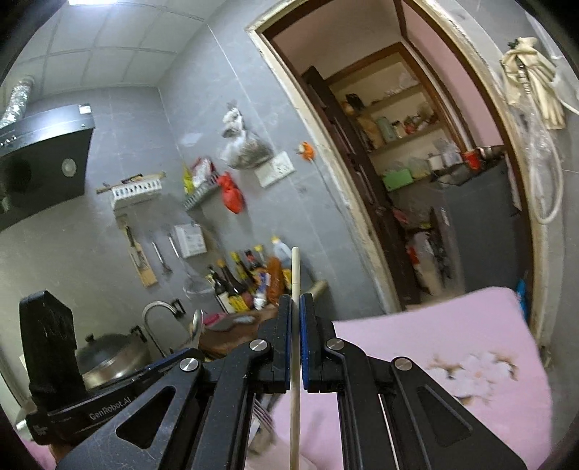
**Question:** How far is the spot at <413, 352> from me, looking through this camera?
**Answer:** Roughly 33.2 cm

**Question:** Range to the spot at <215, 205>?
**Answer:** Roughly 109.9 cm

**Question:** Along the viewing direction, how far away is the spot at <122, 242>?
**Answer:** Roughly 76.4 cm

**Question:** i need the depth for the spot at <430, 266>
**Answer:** Roughly 145.2 cm

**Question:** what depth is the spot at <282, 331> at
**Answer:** Roughly 8.9 cm

